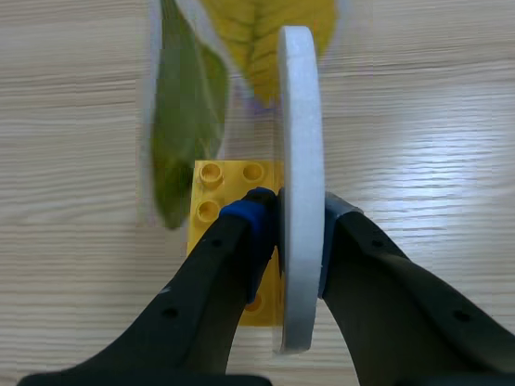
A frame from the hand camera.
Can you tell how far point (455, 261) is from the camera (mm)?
~181 mm
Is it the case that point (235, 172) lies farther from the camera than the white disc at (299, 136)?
yes
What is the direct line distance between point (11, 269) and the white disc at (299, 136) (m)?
~0.184 m
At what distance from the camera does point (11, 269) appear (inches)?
~7.8 in
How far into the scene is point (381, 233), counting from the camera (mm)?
~116 mm
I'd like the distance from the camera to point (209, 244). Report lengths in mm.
~114 mm
